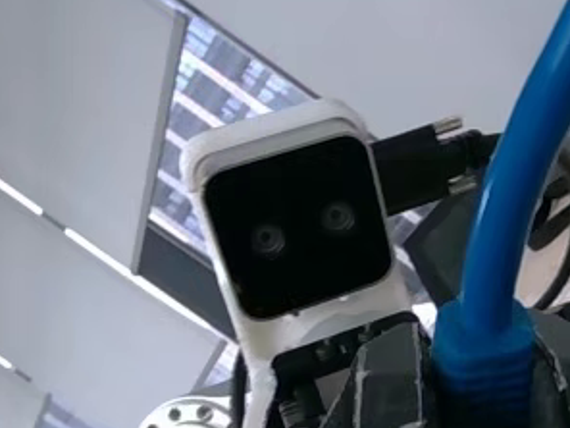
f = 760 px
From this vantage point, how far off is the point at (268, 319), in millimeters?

It's about 197mm away.

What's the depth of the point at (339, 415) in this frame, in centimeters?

Somewhere near 7.3cm.

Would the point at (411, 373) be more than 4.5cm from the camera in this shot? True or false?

true

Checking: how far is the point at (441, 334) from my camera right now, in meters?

Maybe 0.079m.

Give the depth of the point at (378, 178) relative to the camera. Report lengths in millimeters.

The depth is 200mm.

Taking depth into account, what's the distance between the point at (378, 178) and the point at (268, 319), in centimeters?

roughly 4.6cm

